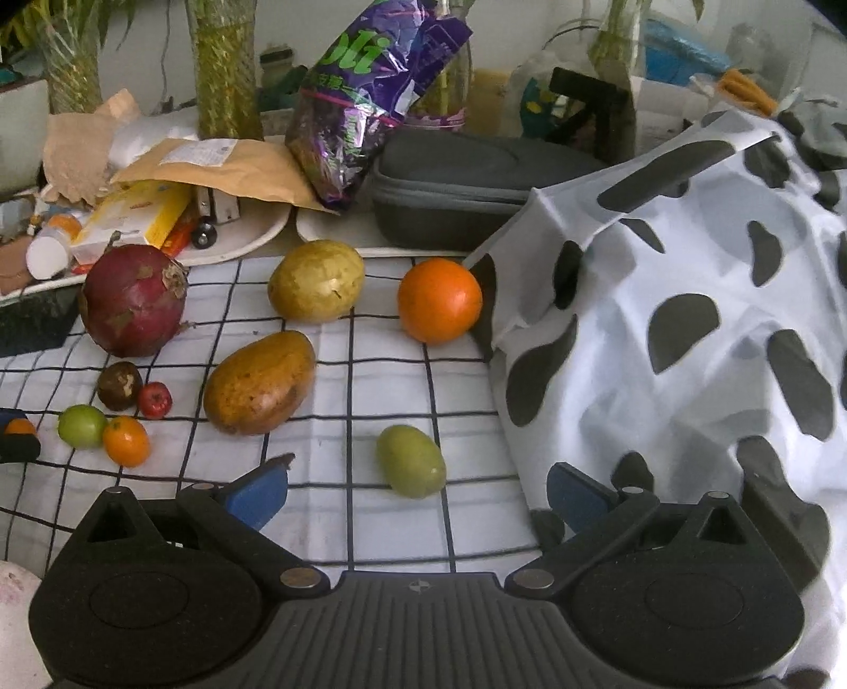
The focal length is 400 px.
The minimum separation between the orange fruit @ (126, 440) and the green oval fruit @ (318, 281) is 10.6 centimeters.
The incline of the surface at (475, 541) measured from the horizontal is 0 deg.
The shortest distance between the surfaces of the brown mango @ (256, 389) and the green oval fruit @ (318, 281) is 1.8 centimeters.
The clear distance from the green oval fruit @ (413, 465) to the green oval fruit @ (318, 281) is 8.3 centimeters.
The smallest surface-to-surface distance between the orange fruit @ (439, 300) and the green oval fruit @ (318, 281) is 2.2 centimeters.
